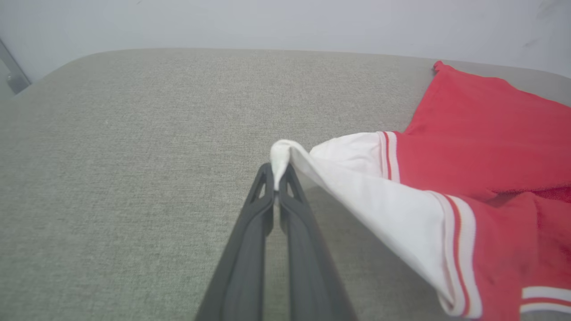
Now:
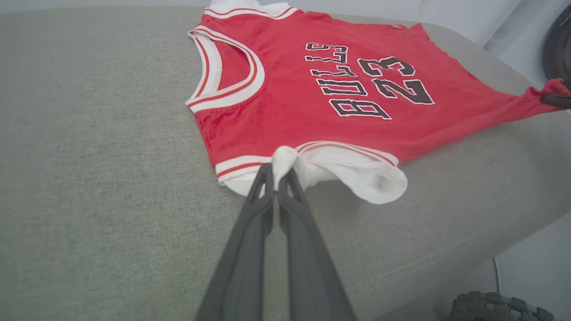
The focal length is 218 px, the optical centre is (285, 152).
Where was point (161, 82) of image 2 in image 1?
[240, 132]
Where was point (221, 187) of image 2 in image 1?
hidden
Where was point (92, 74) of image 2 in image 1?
[174, 117]
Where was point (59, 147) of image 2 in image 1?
[126, 198]
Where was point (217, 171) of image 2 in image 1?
hidden
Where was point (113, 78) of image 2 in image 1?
[193, 123]
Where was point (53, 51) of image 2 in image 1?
[143, 89]
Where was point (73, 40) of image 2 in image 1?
[163, 80]
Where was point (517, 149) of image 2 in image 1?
out of view
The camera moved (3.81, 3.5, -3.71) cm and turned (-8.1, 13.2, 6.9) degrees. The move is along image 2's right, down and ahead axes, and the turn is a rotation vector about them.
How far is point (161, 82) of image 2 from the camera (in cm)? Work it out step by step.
Same point in image 1: (240, 132)
Lens distortion: small
Corrected for the turn = (240, 132) rotated by (8.1, -13.2, -6.9) degrees = (178, 107)
Parallax in y = 107 − 82 = 25 px
Pixels from centre = 107 − 152 = -45 px
Depth = (focal length × move down − pixels from centre × move ahead) ÷ parallax = (218 × 3.5 − (-45) × (-3.71)) ÷ 25 = (763 − 166.95) ÷ 25 = 596.05 ÷ 25 = 23.8 cm
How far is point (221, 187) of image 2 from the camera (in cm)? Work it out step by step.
Same point in image 1: hidden, so can't triangulate
Depth by eye ≈ 18.1 cm
